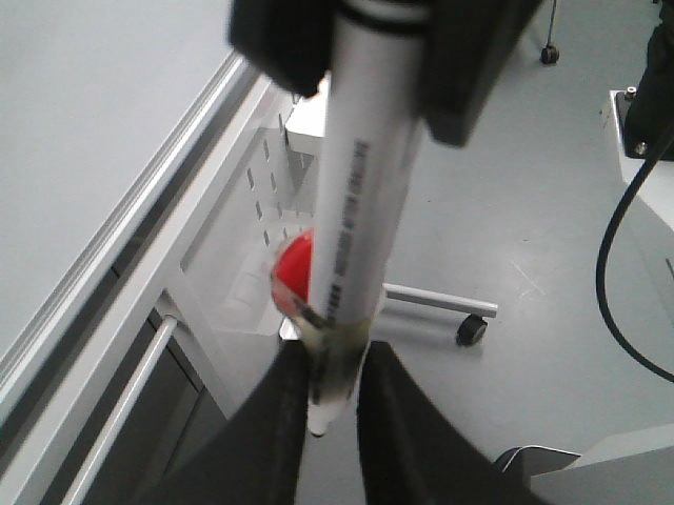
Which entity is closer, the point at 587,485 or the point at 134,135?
the point at 134,135

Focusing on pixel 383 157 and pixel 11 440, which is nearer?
pixel 383 157

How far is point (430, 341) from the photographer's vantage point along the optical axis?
115.4 centimetres

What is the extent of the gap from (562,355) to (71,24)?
111.4 centimetres

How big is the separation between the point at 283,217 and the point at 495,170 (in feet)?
3.511

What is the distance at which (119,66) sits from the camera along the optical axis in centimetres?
27.0

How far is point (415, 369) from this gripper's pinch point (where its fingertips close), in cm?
104.4

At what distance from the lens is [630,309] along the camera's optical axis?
1157 millimetres

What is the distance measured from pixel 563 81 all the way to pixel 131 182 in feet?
5.811

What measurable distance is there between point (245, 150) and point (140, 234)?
14.8 centimetres

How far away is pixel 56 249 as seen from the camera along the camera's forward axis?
247mm

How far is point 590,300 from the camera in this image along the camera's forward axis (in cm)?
118.9

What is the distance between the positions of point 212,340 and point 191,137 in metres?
0.167

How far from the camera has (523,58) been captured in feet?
6.121

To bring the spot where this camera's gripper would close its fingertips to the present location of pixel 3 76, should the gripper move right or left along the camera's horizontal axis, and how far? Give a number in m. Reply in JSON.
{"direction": "left", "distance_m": 0.131}

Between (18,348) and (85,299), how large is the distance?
0.040 m

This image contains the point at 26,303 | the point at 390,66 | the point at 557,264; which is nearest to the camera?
the point at 390,66

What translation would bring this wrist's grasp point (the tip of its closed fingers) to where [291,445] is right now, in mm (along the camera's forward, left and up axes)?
(-40, 6, 2)

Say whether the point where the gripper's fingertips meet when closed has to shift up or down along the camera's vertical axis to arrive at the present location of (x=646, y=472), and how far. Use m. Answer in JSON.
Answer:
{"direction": "down", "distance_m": 0.218}

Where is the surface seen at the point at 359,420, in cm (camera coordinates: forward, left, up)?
(11.1, -0.5, -4.0)

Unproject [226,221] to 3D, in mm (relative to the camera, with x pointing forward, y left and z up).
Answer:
(430, 92, 8)

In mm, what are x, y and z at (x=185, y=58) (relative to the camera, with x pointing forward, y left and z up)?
(328, 95, 109)

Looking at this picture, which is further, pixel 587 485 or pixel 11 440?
pixel 587 485

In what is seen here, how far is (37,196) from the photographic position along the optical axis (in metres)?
0.231

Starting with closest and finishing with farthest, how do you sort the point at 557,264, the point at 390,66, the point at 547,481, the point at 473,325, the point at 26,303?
the point at 390,66 → the point at 26,303 → the point at 547,481 → the point at 473,325 → the point at 557,264

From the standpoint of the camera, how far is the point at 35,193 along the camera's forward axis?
0.753 ft

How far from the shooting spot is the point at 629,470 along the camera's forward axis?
1.861ft
